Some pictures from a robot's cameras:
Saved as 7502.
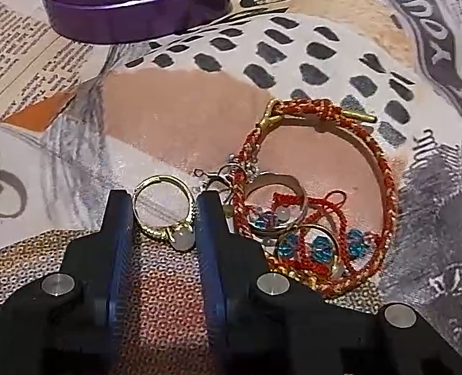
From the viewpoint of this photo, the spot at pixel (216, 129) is 13.8 centimeters away.
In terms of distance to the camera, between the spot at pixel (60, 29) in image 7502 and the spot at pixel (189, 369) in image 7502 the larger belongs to the spot at pixel (60, 29) in image 7502.
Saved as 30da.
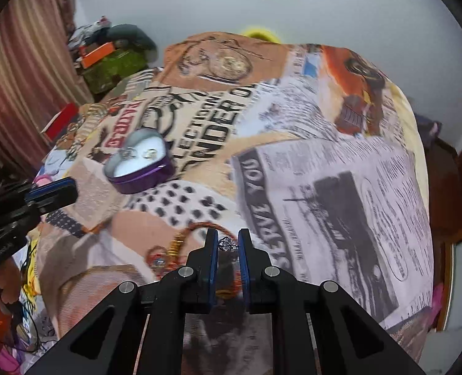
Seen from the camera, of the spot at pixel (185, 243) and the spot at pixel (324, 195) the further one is the spot at pixel (324, 195).
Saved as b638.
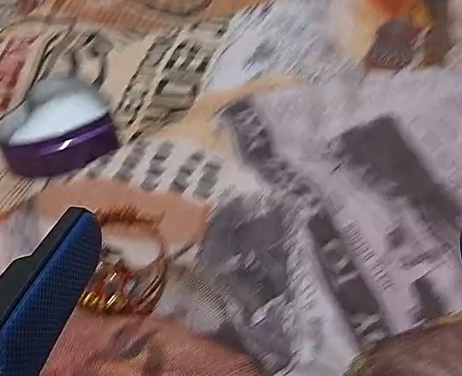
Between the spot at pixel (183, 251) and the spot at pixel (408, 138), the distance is 20.5 centimeters.
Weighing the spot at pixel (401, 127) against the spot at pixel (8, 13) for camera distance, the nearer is the spot at pixel (401, 127).
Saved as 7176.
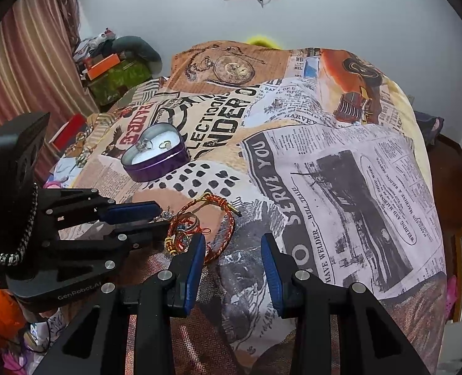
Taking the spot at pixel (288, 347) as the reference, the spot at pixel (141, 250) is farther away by 5.5 centimeters.
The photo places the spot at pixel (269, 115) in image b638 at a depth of 31.6 centimeters.
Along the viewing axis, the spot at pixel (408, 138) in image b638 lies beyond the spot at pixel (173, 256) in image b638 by 10.3 centimeters.
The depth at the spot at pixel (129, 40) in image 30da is 102.9 centimeters.
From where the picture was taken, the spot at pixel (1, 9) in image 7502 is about 19.6 centimeters away.
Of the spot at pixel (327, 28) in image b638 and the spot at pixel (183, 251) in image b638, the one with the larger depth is the spot at pixel (327, 28) in image b638.
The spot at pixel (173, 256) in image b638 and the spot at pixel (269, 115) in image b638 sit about 14.7 centimeters from each other.
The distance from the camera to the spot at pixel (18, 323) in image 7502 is 6.7 centimeters.
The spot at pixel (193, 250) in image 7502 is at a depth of 12.1 centimeters.
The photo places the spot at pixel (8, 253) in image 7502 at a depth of 11.0 centimeters.
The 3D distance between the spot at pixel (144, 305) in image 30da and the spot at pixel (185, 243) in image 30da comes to 8.8 centimeters.
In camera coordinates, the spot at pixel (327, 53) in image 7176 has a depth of 51.8 centimeters.
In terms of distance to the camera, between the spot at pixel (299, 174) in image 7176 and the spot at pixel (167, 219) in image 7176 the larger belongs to the spot at pixel (299, 174) in image 7176.
